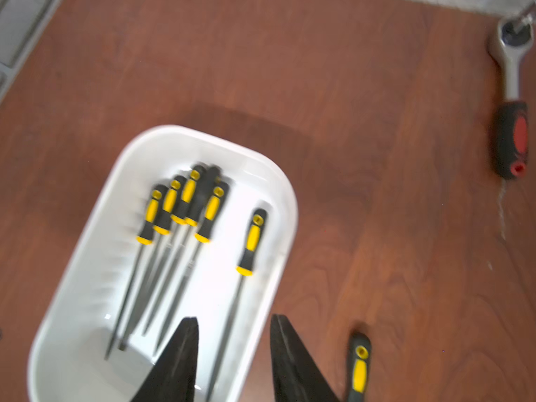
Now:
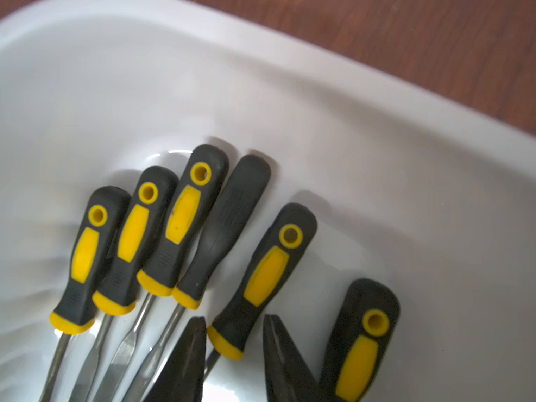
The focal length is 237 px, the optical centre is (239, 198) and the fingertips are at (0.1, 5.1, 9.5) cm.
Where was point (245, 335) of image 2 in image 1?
[209, 232]
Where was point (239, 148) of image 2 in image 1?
[208, 164]
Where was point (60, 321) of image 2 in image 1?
[140, 239]
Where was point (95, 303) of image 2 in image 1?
[155, 229]
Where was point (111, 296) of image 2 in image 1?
[161, 226]
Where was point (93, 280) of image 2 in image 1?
[154, 220]
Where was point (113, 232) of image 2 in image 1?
[161, 200]
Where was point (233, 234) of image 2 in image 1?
[208, 196]
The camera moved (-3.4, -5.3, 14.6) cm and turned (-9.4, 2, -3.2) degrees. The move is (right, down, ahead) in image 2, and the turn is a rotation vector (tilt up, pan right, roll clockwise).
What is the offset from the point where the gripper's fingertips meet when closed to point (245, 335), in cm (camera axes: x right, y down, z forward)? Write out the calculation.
Match in image 1: (209, 232)
Lens distortion: small
With the camera's turn undone = (209, 232) rotated by (9.4, -2, 3.2) degrees = (200, 191)
Disparity in y = 191 - 335 = -144 px
Pixels from centre = 191 - 198 = -7 px
Depth = (focal length * move down - pixels from centre * move ahead) / disparity = (237 * (-5.3) - (-7) * 14.6) / (-144) = (-1256.1 - (-102.2)) / (-144) = -1153.9 / (-144) = 8.0 cm
Right of the camera: about 0.2 cm
Down from the camera: about 4.3 cm
Offset = (right, down, depth) - fingertips = (0.2, 4.3, 8.0) - (0.1, 5.1, 9.5) = (0.1, -0.8, -1.5) cm
Between the fingers? maybe
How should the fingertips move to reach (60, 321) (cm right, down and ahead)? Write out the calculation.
Match in image 1: (140, 239)
Lens distortion: small
With the camera's turn undone = (140, 239) rotated by (9.4, -2, 3.2) degrees = (130, 194)
Disparity in y = 194 - 321 = -127 px
Pixels from centre = 194 - 198 = -4 px
Depth = (focal length * move down - pixels from centre * move ahead) / disparity = (237 * (-5.3) - (-4) * 14.6) / (-127) = (-1256.1 - (-58.4)) / (-127) = -1197.7 / (-127) = 9.4 cm
Right of the camera: about -7.2 cm
Down from the camera: about 4.6 cm
Offset = (right, down, depth) - fingertips = (-7.2, 4.6, 9.4) - (0.1, 5.1, 9.5) = (-7.3, -0.5, -0.1) cm
Between the fingers? no
